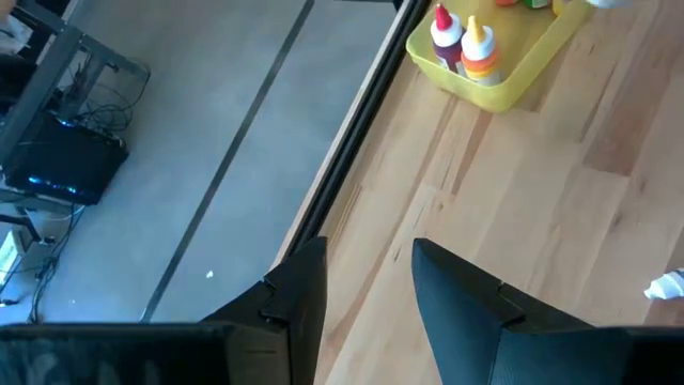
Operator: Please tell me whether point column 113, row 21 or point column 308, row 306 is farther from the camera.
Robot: Of point column 113, row 21 and point column 308, row 306, the one sitting further away is point column 113, row 21.
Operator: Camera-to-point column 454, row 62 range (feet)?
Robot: Point column 454, row 62 appears at a camera distance of 1.2ft.
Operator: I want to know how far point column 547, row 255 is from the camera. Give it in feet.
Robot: Measured from the camera, point column 547, row 255 is 1.0ft away.
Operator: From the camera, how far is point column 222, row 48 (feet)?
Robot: From the viewpoint of this photo, point column 222, row 48 is 7.5ft away.
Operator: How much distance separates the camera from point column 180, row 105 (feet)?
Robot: The range from the camera to point column 180, row 105 is 7.5ft.
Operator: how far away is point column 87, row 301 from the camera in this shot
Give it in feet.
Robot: In camera coordinates, point column 87, row 301 has a depth of 6.9ft.
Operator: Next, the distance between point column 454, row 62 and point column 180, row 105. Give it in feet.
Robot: Straight-line distance, point column 454, row 62 to point column 180, row 105: 7.7ft.
